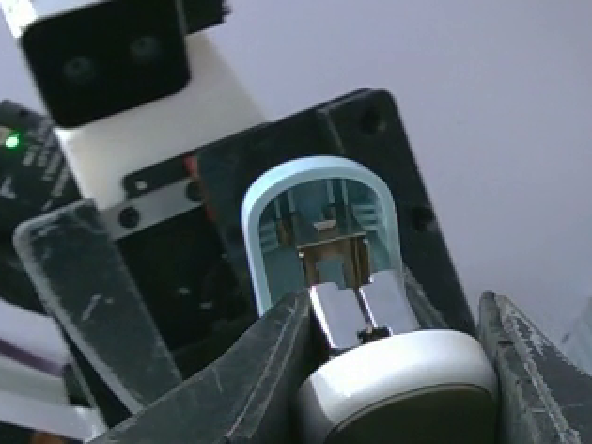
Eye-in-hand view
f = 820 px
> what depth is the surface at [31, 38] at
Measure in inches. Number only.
8.5
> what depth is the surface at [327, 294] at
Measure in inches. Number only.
5.1
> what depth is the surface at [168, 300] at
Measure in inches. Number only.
9.5
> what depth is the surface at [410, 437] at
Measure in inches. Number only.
4.2
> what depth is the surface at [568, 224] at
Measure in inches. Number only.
29.6
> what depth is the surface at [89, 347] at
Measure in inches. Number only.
8.3
